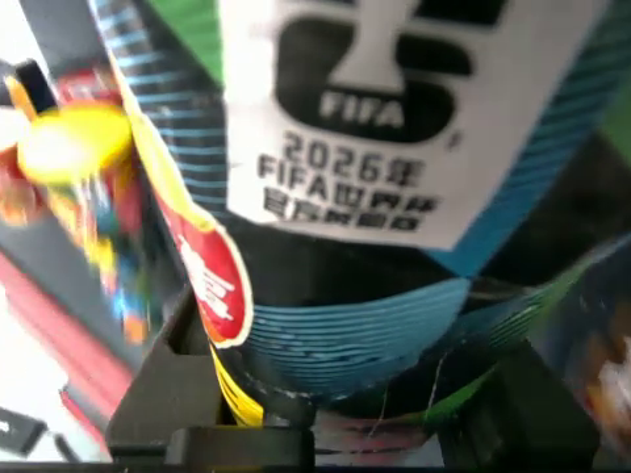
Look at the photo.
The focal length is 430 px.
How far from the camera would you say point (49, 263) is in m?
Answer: about 0.458 m
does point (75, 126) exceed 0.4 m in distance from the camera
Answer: no
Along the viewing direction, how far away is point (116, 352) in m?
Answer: about 0.387 m
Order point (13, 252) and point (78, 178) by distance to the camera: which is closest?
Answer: point (78, 178)
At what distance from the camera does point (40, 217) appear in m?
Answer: about 0.509 m
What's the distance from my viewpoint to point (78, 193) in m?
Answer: about 0.248 m
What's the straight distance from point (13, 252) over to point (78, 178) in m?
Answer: about 0.316 m
